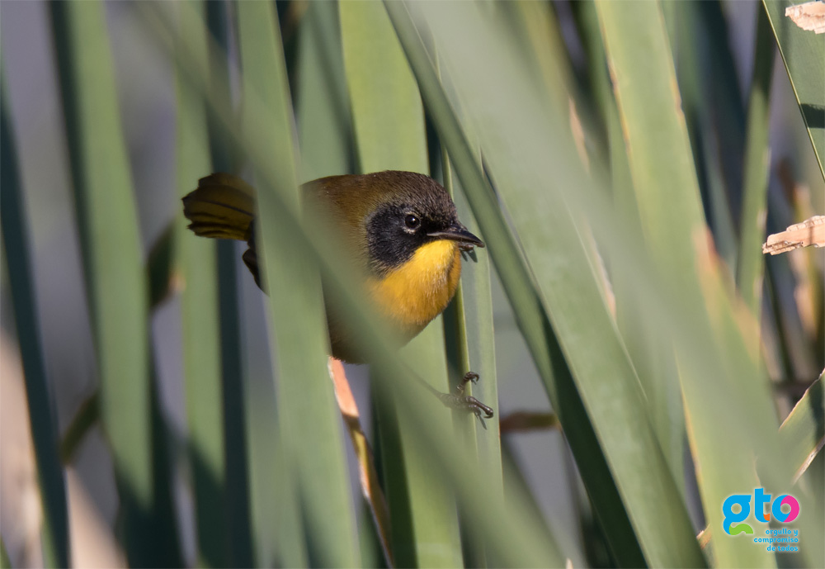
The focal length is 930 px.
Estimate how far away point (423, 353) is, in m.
0.256
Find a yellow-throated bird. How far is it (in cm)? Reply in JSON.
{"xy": [374, 234], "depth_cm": 35.6}
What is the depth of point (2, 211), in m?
0.260
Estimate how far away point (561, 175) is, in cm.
18.9
